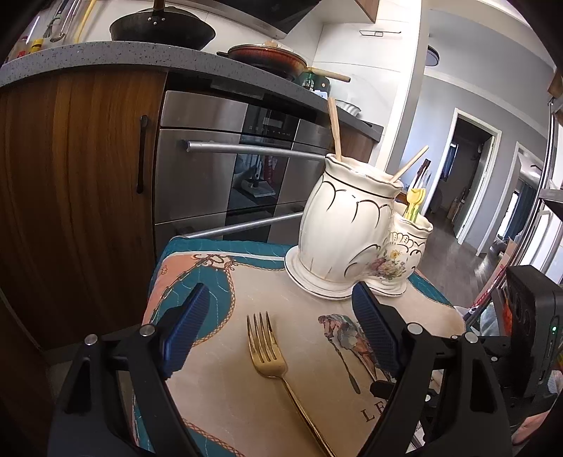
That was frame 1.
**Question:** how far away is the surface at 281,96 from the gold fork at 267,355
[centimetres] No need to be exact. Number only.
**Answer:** 57

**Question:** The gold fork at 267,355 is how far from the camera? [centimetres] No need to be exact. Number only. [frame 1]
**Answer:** 16

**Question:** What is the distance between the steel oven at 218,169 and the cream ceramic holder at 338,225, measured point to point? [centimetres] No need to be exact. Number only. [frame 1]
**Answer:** 38

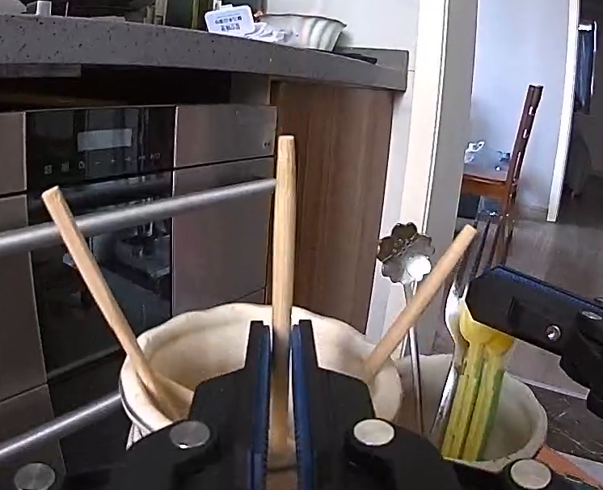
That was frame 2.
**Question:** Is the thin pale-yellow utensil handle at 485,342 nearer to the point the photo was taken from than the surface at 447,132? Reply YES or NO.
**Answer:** YES

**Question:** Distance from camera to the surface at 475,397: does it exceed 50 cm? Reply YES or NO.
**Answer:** NO

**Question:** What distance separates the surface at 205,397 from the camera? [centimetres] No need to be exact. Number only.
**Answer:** 9

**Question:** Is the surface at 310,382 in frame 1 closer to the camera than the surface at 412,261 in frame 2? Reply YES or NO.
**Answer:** YES

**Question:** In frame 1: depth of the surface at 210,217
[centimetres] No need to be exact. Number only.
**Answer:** 55

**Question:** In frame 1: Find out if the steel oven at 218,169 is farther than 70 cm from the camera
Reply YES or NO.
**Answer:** NO

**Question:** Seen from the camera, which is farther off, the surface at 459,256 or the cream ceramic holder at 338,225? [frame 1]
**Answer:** surface at 459,256

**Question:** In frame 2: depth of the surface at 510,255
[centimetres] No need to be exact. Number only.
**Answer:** 253

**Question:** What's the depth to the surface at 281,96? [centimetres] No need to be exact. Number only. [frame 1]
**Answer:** 50

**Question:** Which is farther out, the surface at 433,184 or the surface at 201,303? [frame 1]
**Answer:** surface at 433,184

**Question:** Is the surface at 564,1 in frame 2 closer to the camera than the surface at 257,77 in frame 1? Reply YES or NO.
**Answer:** NO

